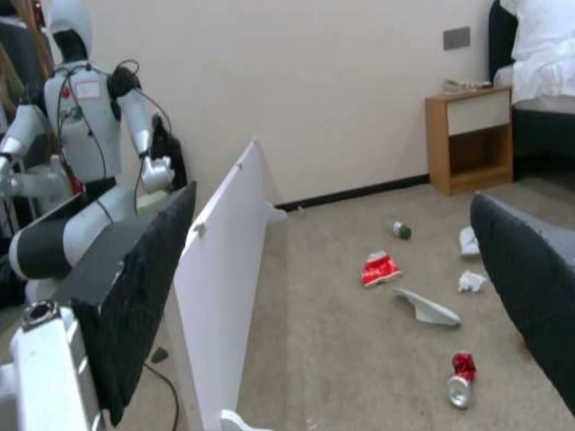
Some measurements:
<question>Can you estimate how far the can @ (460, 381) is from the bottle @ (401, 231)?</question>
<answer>I'd say 0.90 meters.</answer>
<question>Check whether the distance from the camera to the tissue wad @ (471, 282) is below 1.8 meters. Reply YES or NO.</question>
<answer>YES</answer>
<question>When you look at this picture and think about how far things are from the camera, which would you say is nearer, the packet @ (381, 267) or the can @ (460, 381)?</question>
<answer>It looks like the can is nearer.</answer>
